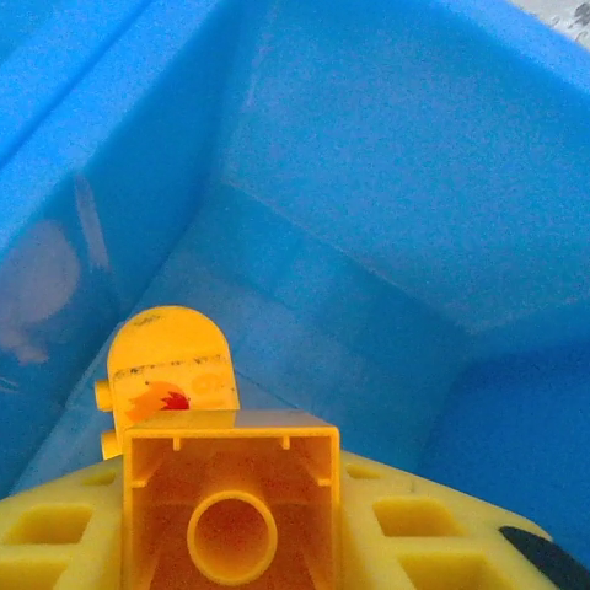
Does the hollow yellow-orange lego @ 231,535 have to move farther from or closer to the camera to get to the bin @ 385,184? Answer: farther
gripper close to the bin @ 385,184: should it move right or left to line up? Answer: right
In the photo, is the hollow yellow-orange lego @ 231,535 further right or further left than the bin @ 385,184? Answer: left
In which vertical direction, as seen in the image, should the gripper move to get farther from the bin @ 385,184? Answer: down
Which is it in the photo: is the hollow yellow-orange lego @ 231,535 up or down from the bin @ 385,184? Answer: down
